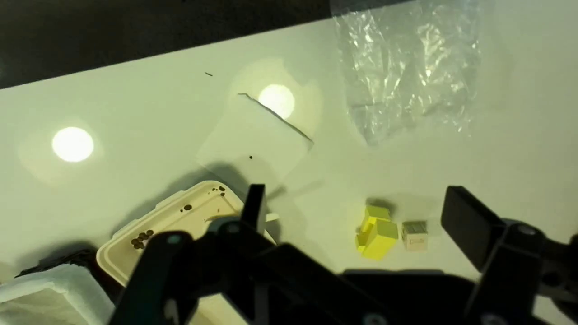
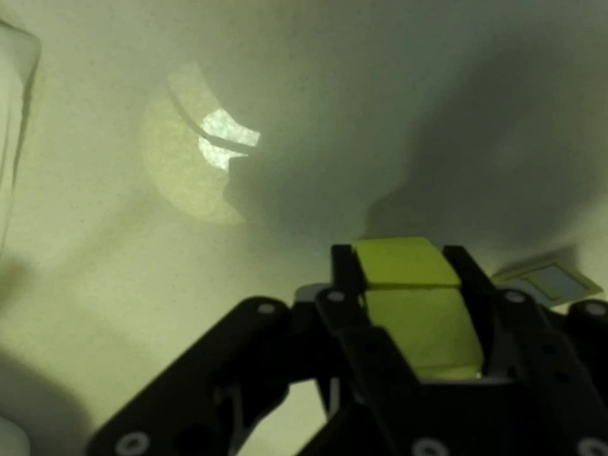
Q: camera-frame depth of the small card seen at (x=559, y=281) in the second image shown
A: About 0.176 metres.
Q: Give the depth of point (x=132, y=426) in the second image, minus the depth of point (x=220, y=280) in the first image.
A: -0.034 metres.
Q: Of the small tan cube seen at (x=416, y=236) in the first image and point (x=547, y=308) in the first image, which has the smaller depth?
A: The small tan cube seen at (x=416, y=236) in the first image.
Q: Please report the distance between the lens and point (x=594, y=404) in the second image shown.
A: About 0.078 metres.
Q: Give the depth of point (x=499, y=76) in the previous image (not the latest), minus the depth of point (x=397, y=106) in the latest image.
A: 0.241 metres.
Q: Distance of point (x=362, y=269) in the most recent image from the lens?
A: About 0.152 metres.
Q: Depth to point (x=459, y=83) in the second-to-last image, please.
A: About 0.407 metres.
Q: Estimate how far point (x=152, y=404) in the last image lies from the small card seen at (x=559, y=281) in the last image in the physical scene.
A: About 0.154 metres.
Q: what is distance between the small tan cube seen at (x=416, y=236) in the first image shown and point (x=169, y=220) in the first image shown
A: About 0.368 metres.
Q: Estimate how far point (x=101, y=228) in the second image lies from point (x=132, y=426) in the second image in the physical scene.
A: About 0.110 metres.
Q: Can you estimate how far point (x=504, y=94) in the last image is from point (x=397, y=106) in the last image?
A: About 0.038 metres.
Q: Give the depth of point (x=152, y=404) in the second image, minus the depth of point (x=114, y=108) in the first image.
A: -0.360 metres.
